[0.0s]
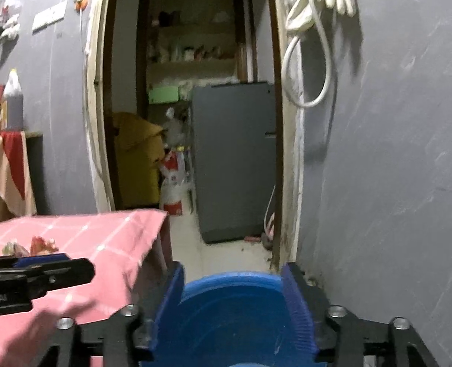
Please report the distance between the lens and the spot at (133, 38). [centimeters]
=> 163.4
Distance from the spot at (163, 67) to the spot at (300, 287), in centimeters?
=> 209.3
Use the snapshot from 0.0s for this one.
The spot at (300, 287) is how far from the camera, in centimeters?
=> 8.7
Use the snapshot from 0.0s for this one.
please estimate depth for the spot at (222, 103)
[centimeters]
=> 107.3
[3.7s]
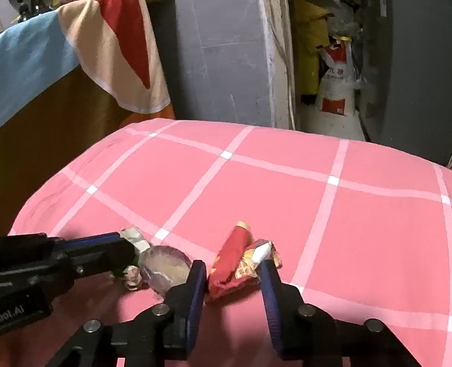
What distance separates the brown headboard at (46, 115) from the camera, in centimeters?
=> 24.7
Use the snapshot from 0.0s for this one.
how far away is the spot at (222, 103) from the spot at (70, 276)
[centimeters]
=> 105.8
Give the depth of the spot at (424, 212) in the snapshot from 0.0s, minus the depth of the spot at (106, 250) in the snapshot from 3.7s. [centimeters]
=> 23.1
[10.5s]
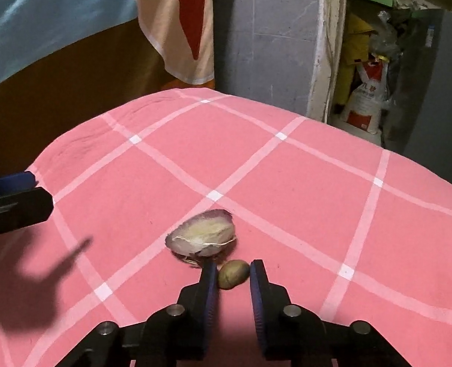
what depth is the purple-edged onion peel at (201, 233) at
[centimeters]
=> 12.2
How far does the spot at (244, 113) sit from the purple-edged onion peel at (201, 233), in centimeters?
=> 17.1
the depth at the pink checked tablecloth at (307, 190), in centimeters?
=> 17.1
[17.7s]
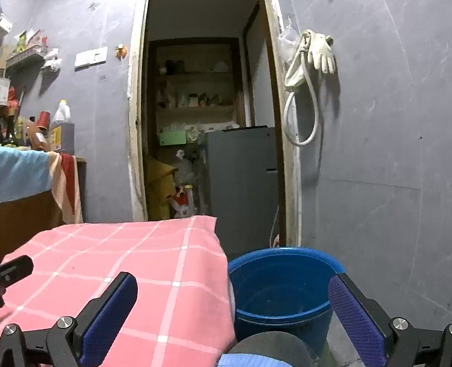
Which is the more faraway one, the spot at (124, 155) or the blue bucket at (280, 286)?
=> spot at (124, 155)
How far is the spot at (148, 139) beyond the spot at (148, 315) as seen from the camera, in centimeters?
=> 186.6
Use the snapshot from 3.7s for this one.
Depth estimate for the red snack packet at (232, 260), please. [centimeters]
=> 11.6
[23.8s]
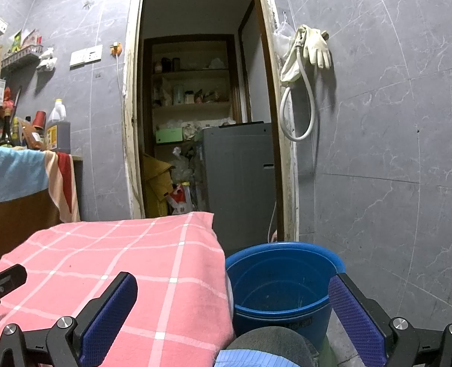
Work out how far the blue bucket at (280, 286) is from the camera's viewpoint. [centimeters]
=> 54.4
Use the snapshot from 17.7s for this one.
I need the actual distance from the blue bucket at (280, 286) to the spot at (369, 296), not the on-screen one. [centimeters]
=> 42.5
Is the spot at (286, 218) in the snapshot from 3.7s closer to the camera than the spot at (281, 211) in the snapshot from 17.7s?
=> yes
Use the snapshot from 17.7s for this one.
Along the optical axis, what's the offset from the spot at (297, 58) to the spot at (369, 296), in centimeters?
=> -22.1
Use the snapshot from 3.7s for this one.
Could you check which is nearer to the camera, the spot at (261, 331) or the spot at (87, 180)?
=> spot at (261, 331)
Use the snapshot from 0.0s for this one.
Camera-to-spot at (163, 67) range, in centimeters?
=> 178.1
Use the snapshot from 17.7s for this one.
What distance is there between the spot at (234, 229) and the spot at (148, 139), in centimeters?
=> 127.0
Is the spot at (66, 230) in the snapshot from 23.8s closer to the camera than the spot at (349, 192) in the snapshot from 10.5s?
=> no
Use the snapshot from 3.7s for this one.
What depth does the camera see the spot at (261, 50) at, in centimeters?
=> 46.2
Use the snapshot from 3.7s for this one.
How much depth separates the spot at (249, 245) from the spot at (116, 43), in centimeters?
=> 19.3
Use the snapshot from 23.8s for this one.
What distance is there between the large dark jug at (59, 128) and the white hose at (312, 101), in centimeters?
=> 102.9
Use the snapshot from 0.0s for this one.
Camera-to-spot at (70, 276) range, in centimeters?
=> 11.9
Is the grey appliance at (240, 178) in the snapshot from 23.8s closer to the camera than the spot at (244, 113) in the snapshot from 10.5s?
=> no
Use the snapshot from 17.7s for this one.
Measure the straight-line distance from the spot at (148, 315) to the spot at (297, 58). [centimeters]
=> 103.6
